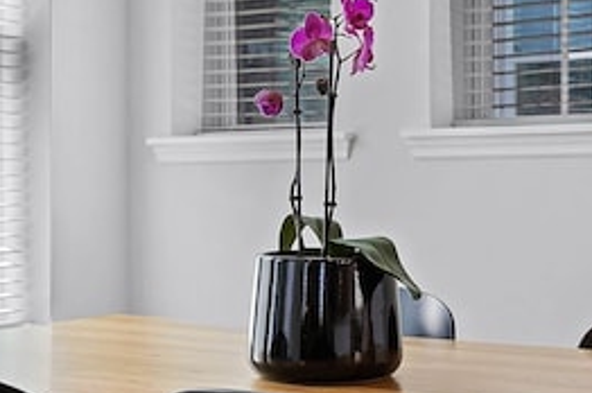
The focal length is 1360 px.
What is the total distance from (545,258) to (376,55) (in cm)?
72

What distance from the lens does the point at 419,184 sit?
353 centimetres

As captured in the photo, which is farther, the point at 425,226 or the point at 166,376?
the point at 425,226

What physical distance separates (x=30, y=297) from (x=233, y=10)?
1.03 m

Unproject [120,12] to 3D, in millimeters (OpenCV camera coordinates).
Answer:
(-527, -556, 4143)

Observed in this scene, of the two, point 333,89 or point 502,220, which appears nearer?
point 333,89

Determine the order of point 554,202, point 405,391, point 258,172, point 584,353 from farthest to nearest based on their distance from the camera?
point 258,172, point 554,202, point 584,353, point 405,391

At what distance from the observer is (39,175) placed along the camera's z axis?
12.9 ft

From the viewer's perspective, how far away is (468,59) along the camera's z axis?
3536 mm

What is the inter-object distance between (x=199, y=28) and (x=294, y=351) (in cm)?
238

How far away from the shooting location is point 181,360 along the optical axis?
84.6 inches

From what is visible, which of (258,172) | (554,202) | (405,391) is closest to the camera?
(405,391)

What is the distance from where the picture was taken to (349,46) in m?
3.66

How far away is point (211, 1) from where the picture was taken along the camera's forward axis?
4107 millimetres

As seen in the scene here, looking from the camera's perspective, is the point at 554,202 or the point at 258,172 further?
the point at 258,172

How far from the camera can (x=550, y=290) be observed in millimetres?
3295

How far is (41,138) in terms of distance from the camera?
3913 millimetres

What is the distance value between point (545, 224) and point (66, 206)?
56.9 inches

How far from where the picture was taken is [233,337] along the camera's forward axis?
8.01 feet

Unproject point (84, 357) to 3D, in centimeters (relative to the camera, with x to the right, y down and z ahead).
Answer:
(-34, 26, 218)

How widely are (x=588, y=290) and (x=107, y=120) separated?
63.2 inches

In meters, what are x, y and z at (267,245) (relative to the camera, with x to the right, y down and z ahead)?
(-0.08, 0.14, 3.83)

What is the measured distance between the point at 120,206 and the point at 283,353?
2360mm
